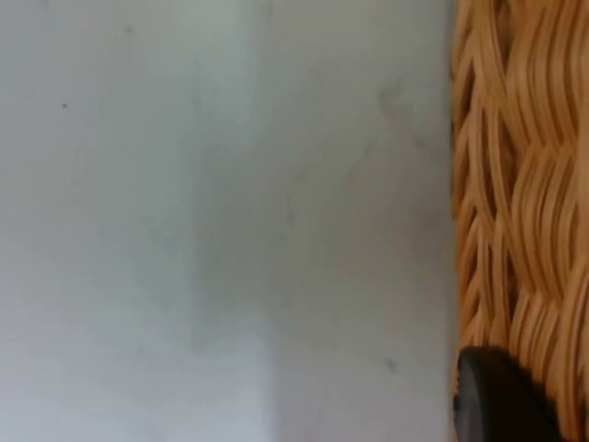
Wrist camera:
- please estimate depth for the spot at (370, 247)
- 5.9 inches
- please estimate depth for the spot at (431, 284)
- 6.2 inches
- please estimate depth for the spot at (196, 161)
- 5.4 inches
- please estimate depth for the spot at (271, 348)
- 5.8 inches
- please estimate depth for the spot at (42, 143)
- 5.0 inches
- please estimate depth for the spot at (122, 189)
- 5.2 inches
